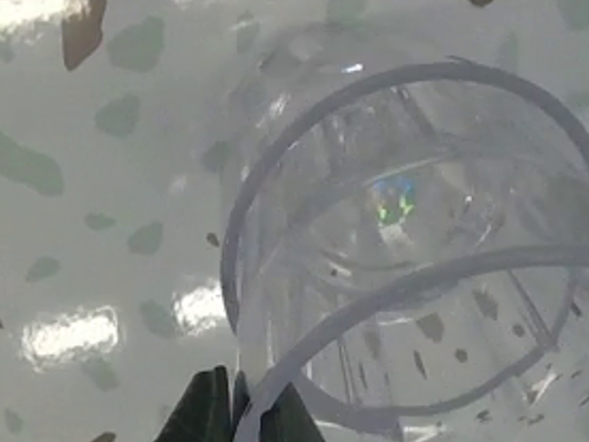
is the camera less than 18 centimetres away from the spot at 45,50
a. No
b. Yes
a
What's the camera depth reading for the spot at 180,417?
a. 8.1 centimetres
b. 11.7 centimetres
b
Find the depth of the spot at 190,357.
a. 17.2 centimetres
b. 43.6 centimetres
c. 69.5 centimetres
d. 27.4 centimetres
d
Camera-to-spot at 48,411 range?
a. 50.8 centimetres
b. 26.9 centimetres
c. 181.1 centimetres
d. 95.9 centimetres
b
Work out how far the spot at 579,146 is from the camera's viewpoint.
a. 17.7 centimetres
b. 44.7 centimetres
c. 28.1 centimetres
c
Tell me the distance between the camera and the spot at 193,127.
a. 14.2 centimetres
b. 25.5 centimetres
b
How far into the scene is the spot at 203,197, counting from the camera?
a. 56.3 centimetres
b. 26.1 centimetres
b
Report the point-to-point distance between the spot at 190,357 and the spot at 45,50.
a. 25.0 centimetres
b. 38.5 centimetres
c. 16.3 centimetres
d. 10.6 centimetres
d
